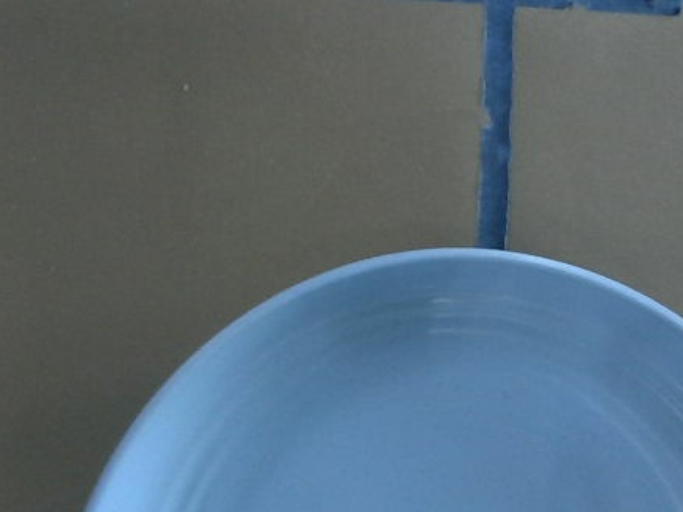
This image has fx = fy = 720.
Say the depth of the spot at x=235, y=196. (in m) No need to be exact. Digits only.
0.22

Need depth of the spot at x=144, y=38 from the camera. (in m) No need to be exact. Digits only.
0.23

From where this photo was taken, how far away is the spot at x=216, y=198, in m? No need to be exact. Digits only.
0.22

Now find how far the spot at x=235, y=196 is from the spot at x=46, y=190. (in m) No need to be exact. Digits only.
0.06

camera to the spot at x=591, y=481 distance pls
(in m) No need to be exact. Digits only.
0.20

